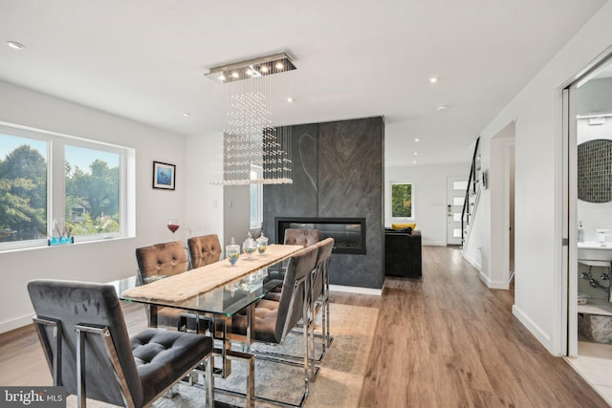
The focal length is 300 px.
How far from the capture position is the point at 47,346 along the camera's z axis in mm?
1301

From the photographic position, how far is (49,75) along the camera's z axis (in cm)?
277

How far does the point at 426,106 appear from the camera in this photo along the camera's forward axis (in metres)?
3.78

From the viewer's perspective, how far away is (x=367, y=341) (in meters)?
2.72

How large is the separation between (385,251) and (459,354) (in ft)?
9.27

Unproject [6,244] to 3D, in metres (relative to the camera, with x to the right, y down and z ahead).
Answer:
(-3.07, 0.41, 3.02)

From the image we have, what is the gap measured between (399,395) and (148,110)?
13.5ft

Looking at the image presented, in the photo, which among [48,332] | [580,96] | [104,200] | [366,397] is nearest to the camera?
[48,332]

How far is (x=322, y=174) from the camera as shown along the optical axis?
451 cm

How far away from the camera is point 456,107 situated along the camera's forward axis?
3.83 metres

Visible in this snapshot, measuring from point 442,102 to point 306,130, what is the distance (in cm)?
194

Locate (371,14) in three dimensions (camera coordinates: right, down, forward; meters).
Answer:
(0.43, -1.23, 1.92)

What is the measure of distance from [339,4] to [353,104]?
1916 mm

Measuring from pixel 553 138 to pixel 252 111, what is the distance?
10.6 feet

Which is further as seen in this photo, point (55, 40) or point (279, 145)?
point (279, 145)

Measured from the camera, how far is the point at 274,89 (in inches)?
125

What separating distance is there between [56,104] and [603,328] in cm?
594

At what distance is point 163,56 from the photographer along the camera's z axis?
97.3 inches

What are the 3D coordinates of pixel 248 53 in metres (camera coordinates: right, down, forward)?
(-0.47, -1.24, 2.42)

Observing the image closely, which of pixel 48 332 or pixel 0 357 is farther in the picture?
pixel 0 357

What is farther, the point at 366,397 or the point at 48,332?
the point at 366,397

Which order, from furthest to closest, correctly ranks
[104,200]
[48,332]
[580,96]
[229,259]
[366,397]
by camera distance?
[104,200]
[580,96]
[229,259]
[366,397]
[48,332]

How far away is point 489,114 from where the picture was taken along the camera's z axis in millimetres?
4121
